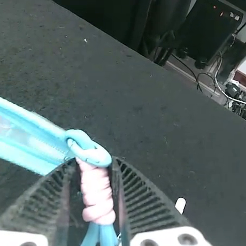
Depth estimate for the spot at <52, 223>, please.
About 84 mm.
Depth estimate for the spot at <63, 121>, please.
About 348 mm.
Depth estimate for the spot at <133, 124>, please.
About 376 mm.
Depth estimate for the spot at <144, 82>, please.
About 427 mm.
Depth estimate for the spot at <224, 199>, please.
About 353 mm.
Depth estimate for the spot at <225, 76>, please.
About 1792 mm.
